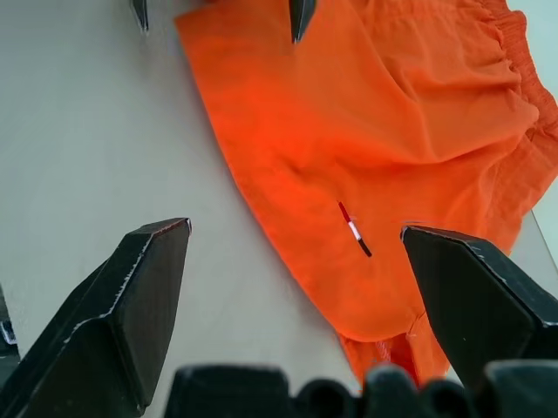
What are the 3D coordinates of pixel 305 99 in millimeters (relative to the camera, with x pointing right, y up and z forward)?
(18, 63, 202)

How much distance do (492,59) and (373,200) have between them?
0.670 feet

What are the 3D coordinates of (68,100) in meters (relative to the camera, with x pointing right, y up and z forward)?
(-0.098, 0.051, 0.162)

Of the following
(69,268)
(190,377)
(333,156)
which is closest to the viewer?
(190,377)

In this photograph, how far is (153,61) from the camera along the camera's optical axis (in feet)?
0.611

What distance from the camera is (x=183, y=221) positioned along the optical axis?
0.329 ft

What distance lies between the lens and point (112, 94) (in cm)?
17.2

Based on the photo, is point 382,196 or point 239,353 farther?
point 382,196

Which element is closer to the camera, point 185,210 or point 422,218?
point 185,210

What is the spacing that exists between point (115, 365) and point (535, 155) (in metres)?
0.377

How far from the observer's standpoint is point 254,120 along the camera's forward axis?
18.6 cm

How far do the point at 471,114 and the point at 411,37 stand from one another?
0.078 meters

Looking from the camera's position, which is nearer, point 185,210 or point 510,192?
point 185,210

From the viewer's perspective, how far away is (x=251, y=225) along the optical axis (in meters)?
0.187

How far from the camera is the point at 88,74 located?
169 mm

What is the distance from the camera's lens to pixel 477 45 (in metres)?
0.305

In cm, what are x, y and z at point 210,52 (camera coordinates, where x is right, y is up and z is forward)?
(-3.4, 8.3, 18.4)

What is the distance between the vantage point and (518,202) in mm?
289

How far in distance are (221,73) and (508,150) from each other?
0.783 feet

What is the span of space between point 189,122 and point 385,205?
13.1cm

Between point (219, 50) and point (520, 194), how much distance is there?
27.4 cm

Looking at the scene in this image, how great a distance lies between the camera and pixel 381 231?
8.51 inches

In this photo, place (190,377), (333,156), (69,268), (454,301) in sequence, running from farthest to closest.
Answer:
1. (333,156)
2. (69,268)
3. (454,301)
4. (190,377)
